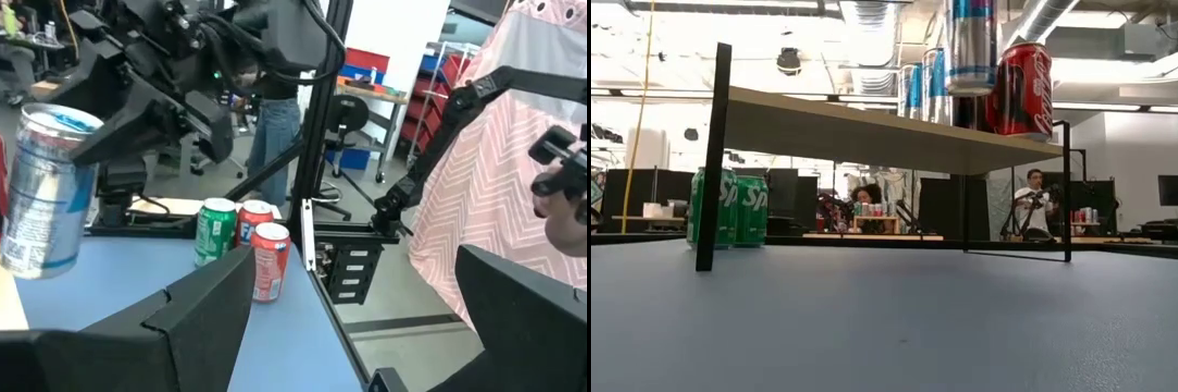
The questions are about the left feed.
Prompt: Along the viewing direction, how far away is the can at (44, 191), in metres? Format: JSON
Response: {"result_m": 0.269}

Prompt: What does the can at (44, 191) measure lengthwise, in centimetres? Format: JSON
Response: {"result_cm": 14.3}

